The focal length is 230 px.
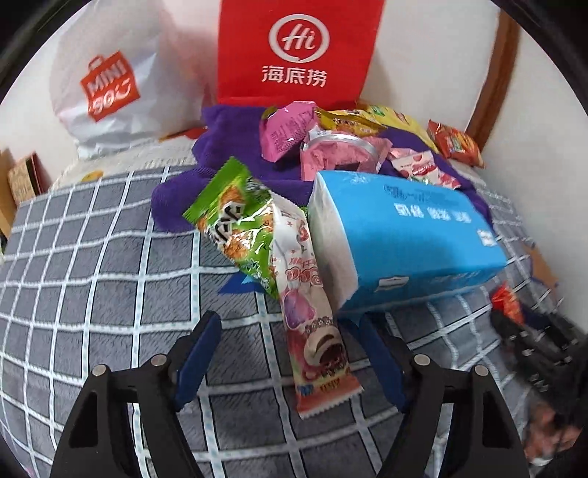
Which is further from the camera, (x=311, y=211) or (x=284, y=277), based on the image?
(x=311, y=211)

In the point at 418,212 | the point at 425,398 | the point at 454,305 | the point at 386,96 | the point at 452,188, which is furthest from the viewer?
the point at 386,96

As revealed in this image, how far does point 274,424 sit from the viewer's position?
0.305 feet

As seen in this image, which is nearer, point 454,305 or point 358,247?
point 358,247

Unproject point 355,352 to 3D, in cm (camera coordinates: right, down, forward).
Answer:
(4.0, 5.9, 12.5)

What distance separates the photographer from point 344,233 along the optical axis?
0.11 m

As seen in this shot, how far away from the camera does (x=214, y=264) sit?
0.489 feet

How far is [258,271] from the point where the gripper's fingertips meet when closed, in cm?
3.2

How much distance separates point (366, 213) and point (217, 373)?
4.64 inches

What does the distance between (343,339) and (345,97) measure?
1.129 feet

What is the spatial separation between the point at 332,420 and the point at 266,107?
14.61 inches

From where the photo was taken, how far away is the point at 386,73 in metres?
0.34

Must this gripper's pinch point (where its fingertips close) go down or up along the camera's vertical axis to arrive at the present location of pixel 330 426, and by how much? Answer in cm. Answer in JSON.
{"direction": "down", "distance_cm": 5.7}

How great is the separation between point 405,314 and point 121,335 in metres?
0.19

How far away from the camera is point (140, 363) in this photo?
10.0 centimetres

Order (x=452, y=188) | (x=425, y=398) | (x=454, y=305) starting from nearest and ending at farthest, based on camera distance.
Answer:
(x=425, y=398), (x=454, y=305), (x=452, y=188)

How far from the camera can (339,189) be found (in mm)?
125

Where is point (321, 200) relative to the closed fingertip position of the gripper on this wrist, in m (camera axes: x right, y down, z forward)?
(0.019, -0.068, 0.004)

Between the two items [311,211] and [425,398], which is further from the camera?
[311,211]

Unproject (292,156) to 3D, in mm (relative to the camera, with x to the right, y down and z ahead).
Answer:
(2, -100, 212)

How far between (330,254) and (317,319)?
3.6cm

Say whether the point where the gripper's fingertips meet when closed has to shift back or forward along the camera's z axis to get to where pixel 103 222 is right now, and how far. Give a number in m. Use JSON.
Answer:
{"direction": "forward", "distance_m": 0.024}

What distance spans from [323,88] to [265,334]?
341mm

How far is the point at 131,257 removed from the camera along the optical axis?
0.14 metres

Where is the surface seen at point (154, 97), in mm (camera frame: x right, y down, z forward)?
(-183, -213, 207)

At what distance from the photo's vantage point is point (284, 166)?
212 mm

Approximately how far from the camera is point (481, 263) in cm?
11.2
